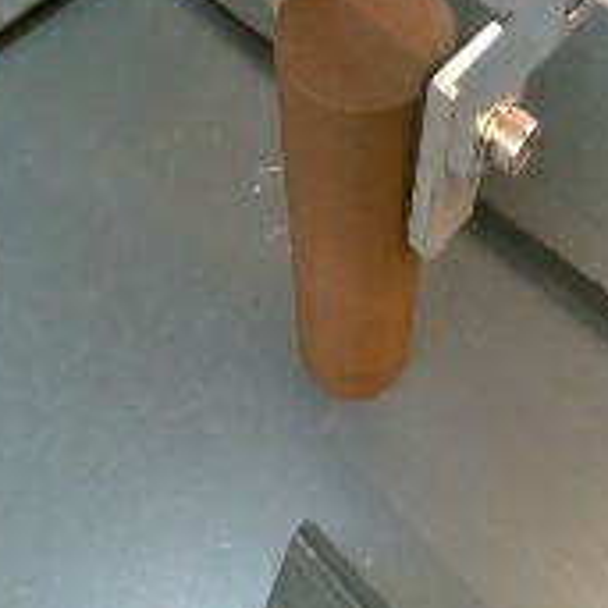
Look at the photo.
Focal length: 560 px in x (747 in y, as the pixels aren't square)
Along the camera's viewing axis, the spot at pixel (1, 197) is 24 centimetres out.
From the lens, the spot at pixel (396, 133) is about 12 centimetres away.
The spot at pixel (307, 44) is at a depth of 12 centimetres.
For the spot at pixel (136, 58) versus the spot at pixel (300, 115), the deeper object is the spot at pixel (136, 58).
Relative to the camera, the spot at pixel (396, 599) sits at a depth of 17 centimetres.
